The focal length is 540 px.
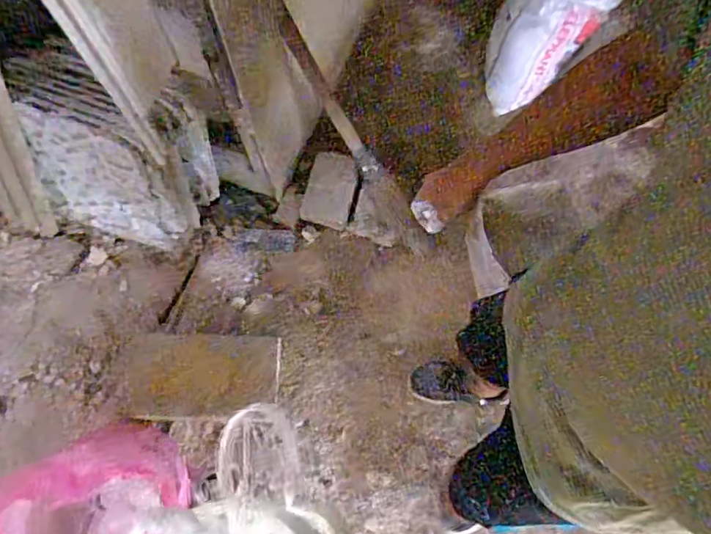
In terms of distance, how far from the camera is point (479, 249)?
1.480 metres

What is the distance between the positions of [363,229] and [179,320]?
1.857 ft

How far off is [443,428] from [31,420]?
1.094m

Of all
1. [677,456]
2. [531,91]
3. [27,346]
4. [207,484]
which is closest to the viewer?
[677,456]

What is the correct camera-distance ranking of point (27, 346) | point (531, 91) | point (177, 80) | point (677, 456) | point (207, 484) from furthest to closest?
point (531, 91)
point (27, 346)
point (207, 484)
point (177, 80)
point (677, 456)

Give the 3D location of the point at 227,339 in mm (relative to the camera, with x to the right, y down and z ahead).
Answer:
(-350, 198, 1485)

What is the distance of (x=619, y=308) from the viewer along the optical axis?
22.36 inches

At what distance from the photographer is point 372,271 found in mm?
1546

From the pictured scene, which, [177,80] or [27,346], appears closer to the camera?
[177,80]

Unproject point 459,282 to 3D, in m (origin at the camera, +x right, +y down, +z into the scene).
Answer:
(0.292, 0.044, 1.518)

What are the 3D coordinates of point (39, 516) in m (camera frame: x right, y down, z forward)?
(-0.638, 0.502, 1.093)

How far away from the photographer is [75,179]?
135.0 centimetres

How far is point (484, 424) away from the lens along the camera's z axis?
1.460 metres

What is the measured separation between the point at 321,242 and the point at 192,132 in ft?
1.604

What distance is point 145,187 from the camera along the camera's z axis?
1.274 m

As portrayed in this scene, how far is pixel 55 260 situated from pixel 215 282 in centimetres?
45.5

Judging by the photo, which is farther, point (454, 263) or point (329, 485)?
point (454, 263)

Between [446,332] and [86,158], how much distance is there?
100.7 centimetres

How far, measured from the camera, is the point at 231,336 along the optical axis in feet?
4.884

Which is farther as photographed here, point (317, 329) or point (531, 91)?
point (531, 91)

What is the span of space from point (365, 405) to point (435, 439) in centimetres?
20.6

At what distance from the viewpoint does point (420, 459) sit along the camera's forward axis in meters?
1.426

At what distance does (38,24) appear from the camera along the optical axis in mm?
1178
